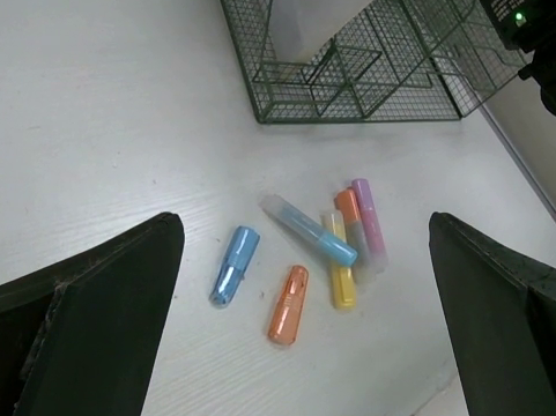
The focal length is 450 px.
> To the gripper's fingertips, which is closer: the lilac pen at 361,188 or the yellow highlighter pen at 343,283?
yellow highlighter pen
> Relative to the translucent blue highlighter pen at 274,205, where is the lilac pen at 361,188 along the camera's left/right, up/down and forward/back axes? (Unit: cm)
right by 10.4; up by 1.6; forward by 6.9
